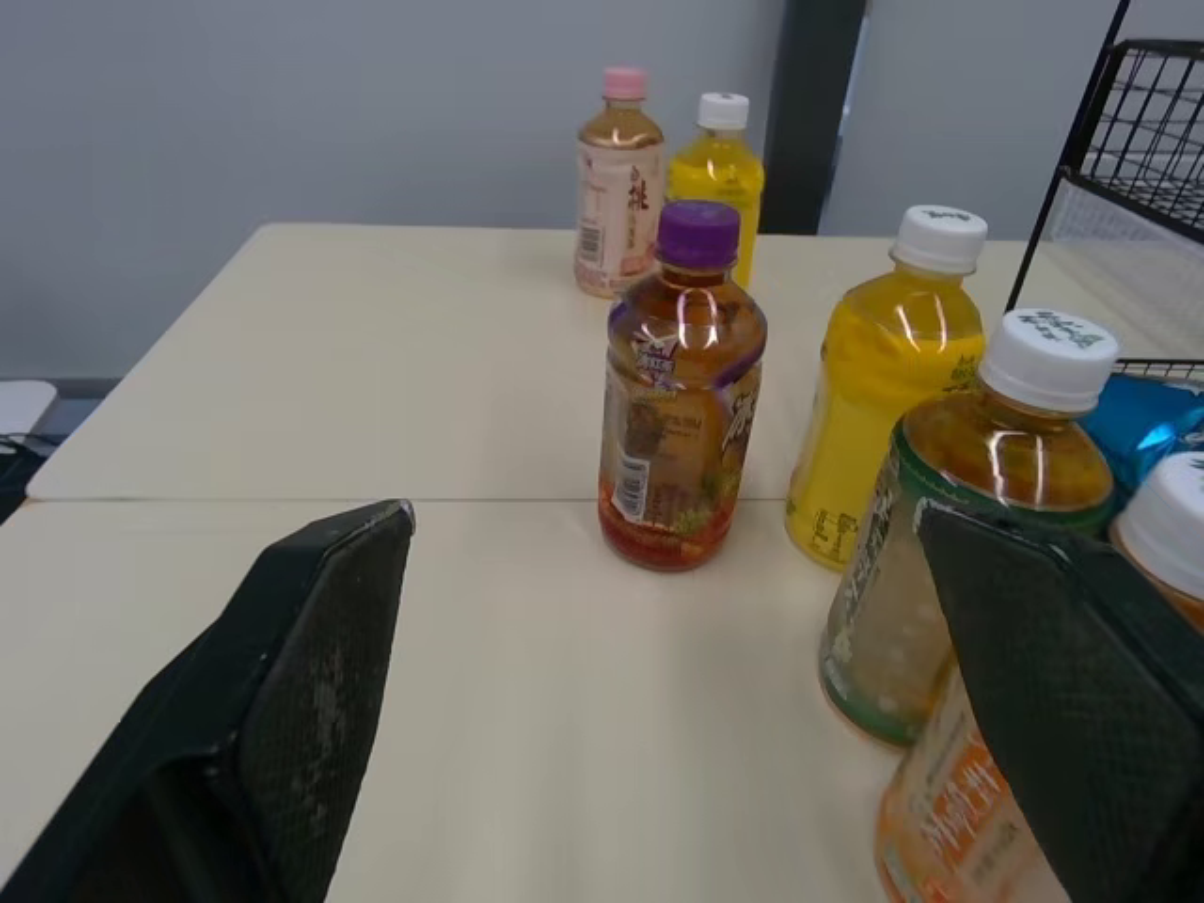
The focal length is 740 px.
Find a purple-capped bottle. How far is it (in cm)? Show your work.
Location: (687, 330)
Endpoints: (607, 380), (757, 390)
Apparent span = √((757 − 607)² + (390 − 380)²) = 150 px
Actual span ≈ 5.8 cm
Distance from the camera = focal length × actual span / apparent span = 740 × 5.8 / 150 = 28.6 cm
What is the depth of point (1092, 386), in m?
0.19
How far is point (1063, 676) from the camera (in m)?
0.07
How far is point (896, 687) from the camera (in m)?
0.24
